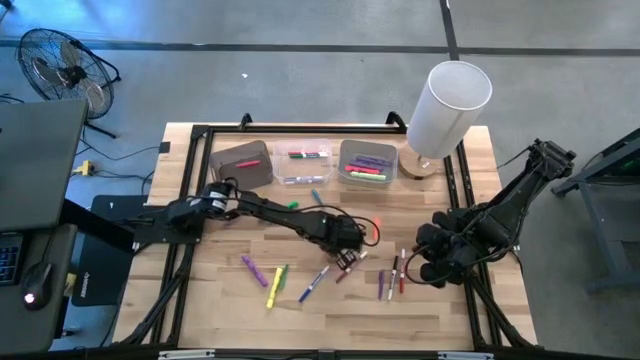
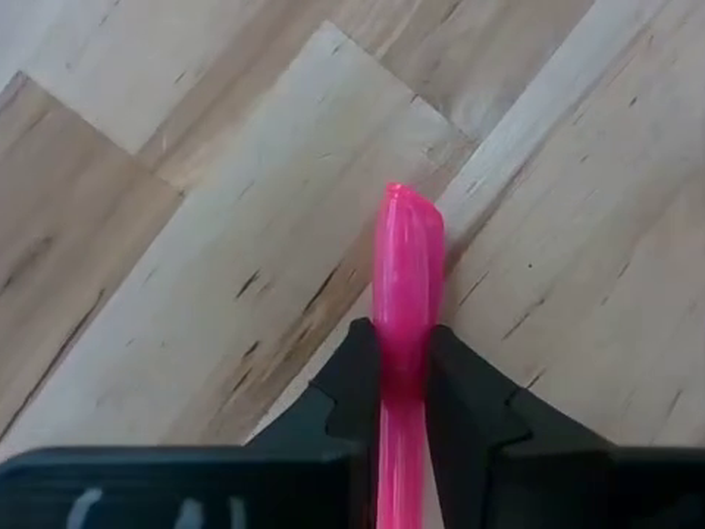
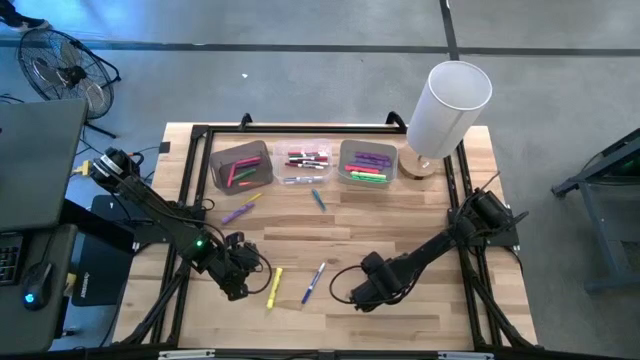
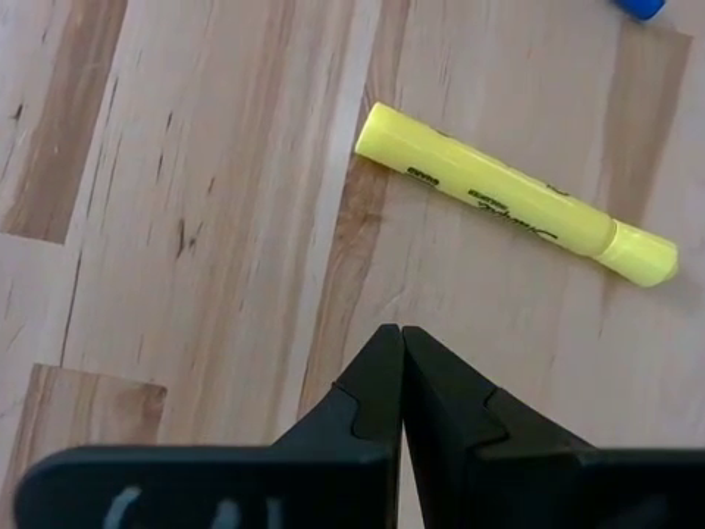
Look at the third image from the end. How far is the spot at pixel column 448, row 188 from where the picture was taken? Looks like 3.7 in.
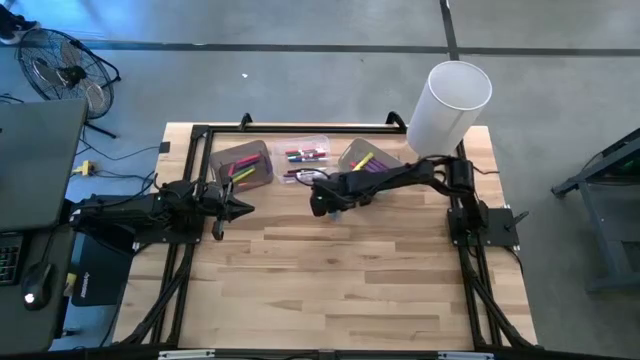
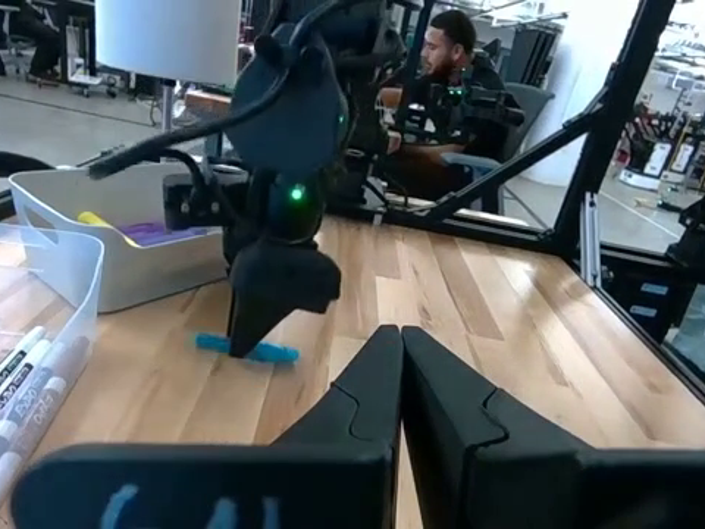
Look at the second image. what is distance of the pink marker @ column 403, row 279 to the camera Approximately 3.6 in.
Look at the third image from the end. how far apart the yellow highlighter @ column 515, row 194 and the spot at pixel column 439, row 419 roughly 4.1 in
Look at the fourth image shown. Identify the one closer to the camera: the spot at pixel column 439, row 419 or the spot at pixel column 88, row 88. The spot at pixel column 439, row 419, by the look of it.
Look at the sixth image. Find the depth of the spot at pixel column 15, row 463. It's roughly 9.6 in from the lens.
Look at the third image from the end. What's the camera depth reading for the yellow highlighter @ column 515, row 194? About 6.2 in from the camera.
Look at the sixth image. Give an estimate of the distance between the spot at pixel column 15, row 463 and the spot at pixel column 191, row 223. 6.4 in or so.
